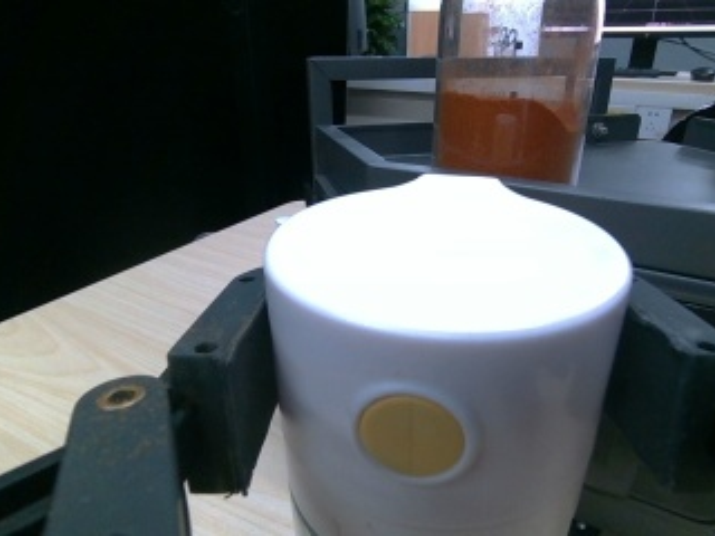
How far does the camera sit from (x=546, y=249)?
80mm

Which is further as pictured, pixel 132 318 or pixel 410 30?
pixel 410 30

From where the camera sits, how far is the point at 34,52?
1093mm

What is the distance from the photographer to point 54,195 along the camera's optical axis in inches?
46.89

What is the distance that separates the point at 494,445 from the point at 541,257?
3.0 cm

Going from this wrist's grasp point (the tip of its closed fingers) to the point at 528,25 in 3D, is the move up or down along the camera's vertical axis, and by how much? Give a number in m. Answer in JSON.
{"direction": "up", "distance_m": 0.090}

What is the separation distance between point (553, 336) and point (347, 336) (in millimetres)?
28

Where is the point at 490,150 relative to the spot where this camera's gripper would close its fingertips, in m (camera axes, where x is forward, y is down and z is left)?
(0.067, -0.053, -0.033)

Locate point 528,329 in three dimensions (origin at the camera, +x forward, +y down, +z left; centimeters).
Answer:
(6.3, 0.8, -2.3)

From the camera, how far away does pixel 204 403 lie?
2.93 inches

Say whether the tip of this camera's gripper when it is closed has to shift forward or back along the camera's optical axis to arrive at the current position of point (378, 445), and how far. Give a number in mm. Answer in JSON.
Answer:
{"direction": "back", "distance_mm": 39}

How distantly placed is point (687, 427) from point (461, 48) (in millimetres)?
149

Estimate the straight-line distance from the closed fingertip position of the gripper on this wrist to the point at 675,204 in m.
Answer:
0.067

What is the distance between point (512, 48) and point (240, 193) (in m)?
1.578

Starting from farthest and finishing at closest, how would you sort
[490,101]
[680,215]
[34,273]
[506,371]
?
[34,273] > [490,101] > [680,215] > [506,371]

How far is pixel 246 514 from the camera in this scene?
20.5 centimetres

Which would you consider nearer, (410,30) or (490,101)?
(490,101)

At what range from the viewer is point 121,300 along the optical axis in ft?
1.230

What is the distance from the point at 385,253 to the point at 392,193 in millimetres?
25

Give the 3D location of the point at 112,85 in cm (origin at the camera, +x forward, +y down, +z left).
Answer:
(126.1, -46.0, 61.5)

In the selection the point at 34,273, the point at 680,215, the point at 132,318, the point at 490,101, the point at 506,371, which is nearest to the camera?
the point at 506,371

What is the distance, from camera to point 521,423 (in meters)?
0.068

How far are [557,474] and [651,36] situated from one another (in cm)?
185.9

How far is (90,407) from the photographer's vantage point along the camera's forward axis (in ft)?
0.219

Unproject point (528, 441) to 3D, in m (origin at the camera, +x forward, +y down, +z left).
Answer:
(0.070, 0.026, -0.025)

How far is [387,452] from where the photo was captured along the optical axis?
7.2 cm

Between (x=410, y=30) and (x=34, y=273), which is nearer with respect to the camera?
(x=34, y=273)
